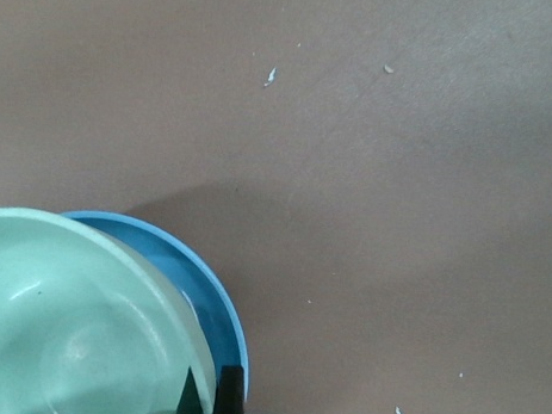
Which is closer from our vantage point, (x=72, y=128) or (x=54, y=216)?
(x=54, y=216)

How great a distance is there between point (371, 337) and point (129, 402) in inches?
4.87

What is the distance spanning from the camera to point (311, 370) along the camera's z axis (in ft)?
0.789

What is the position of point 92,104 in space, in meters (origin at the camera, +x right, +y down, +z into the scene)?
(-0.098, -0.055, 0.242)

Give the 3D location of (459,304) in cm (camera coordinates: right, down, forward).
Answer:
(9.3, 5.0, 23.7)

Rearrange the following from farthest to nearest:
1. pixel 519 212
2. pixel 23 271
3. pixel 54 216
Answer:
pixel 519 212 > pixel 23 271 > pixel 54 216

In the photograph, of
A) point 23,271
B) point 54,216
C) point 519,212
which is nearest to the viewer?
point 54,216

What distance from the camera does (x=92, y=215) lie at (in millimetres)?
199

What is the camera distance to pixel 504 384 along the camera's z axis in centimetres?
23.8

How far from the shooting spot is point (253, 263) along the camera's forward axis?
0.240 meters

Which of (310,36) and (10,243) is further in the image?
(310,36)

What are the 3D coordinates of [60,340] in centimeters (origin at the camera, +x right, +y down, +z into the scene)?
(-8.9, 5.5, 18.2)

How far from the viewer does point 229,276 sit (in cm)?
24.1

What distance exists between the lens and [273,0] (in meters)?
0.236

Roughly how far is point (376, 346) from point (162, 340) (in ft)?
0.376

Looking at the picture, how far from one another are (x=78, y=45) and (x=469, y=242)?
8.94 inches

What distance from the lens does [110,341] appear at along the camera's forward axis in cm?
18.3

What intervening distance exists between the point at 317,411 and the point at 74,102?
209mm

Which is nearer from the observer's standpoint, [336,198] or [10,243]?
[10,243]

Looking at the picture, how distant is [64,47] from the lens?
24.1 cm

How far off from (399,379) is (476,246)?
7.8 centimetres

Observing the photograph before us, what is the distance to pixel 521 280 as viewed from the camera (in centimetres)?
23.6

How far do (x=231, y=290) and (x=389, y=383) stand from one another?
95 mm
